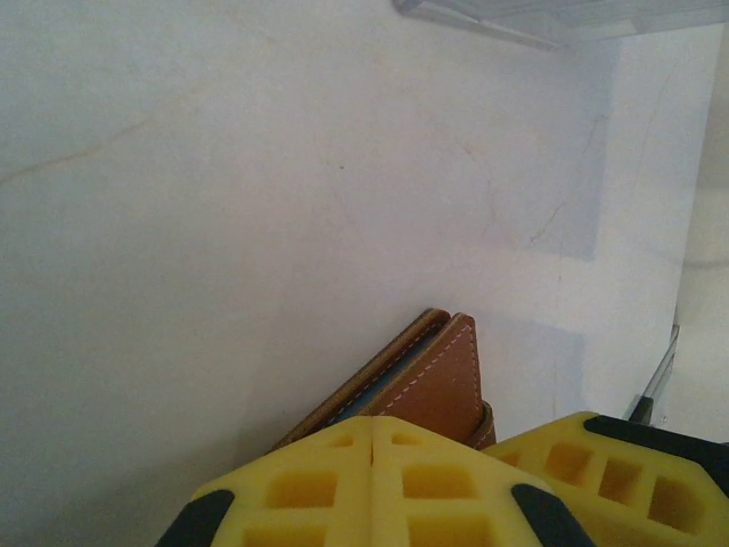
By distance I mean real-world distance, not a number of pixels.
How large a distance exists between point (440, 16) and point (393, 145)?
0.036 m

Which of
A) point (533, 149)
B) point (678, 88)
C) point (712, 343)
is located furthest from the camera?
point (712, 343)

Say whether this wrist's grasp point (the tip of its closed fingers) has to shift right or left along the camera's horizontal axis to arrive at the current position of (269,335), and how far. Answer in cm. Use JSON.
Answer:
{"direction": "left", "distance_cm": 2.0}

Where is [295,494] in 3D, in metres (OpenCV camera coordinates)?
(-0.011, 0.035, 0.071)

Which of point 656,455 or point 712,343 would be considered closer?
point 656,455

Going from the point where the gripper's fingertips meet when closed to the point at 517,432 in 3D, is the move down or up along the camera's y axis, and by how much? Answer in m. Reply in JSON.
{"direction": "down", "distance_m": 0.037}

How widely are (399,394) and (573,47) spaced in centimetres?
15.6

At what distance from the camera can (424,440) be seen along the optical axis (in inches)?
3.07

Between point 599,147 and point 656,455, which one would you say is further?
point 599,147

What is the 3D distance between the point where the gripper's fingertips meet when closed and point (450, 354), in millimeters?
35

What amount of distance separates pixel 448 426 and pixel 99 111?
108mm

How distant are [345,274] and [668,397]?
0.753m

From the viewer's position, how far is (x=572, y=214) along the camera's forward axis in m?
0.207

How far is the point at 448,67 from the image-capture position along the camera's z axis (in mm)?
115

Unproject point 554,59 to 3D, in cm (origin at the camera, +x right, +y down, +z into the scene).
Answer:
(7.0, -7.9, 16.4)

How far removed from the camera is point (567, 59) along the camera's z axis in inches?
6.84

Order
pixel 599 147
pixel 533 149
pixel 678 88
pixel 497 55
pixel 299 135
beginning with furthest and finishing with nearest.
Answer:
1. pixel 678 88
2. pixel 599 147
3. pixel 533 149
4. pixel 497 55
5. pixel 299 135

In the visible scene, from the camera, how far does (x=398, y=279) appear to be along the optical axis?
114 millimetres

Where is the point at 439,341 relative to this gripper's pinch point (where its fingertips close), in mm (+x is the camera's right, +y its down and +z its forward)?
(18, -17, 24)

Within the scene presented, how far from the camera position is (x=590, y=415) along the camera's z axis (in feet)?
0.402

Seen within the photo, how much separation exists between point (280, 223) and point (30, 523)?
5.7cm

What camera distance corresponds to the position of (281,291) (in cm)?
8.6

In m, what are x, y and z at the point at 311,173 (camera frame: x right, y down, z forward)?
(-0.010, -0.019, 0.087)

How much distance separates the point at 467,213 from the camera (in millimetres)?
134

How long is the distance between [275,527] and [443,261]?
0.284 feet

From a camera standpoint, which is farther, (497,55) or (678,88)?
(678,88)

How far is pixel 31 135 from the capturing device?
5.4cm
